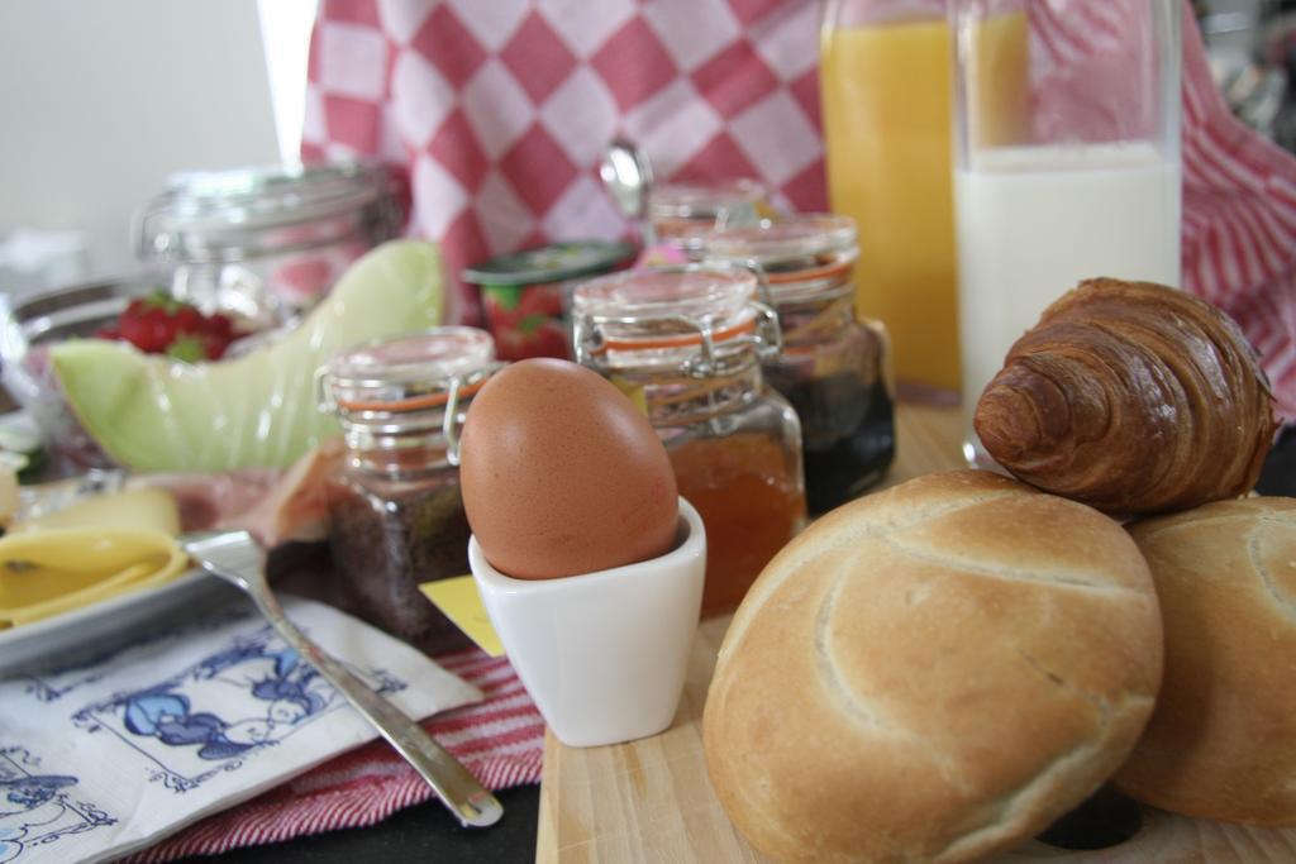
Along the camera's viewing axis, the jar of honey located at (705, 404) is 18.5 inches out.
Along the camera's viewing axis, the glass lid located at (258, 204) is 26.2 inches out.
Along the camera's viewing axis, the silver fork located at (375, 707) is 17.3 inches out.
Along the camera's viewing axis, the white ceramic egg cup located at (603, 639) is 16.0 inches out.
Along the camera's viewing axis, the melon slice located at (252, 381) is 23.4 inches out.
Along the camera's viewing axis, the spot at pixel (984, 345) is 21.4 inches out.
